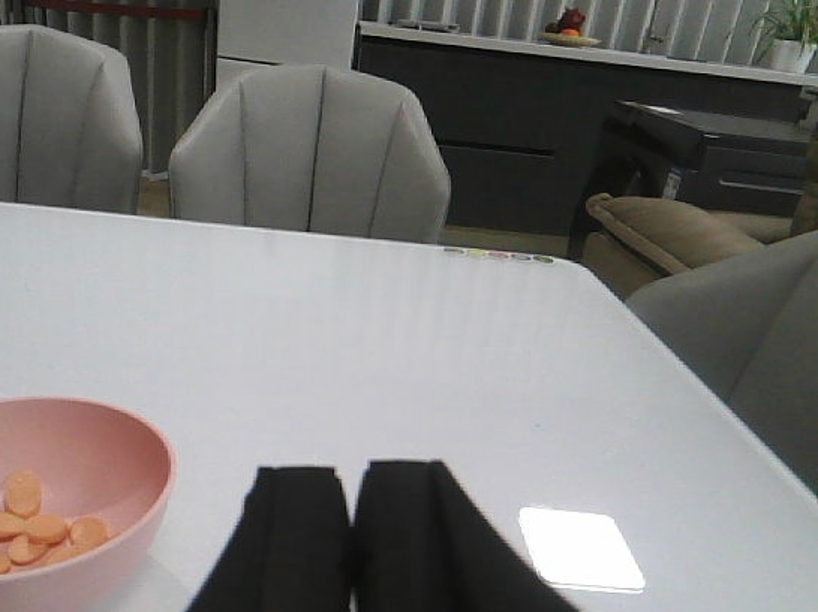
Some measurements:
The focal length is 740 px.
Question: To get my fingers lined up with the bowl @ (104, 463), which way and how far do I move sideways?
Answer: Left: 5.0 inches.

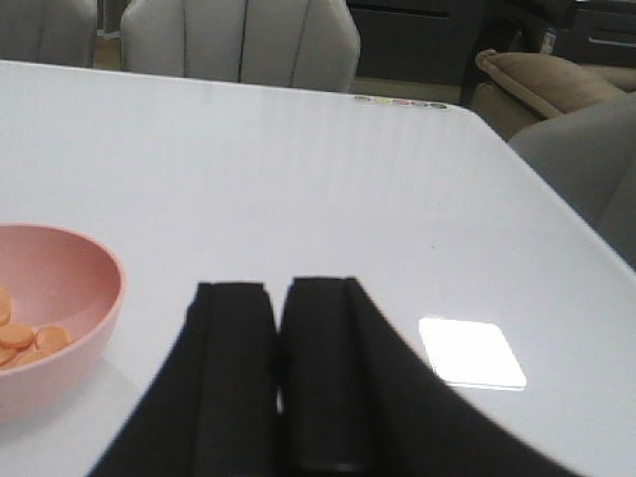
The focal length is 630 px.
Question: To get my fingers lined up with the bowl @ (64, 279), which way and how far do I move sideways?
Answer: Left: 5.1 inches.

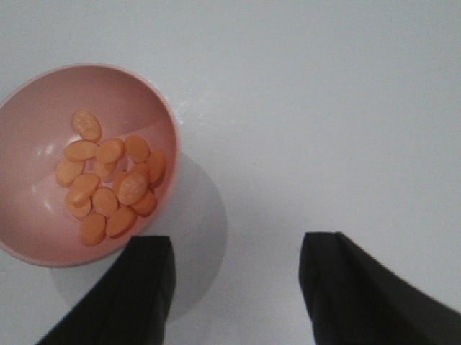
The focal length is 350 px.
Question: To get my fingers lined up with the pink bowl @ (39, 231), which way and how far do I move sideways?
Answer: Left: 5.2 inches.

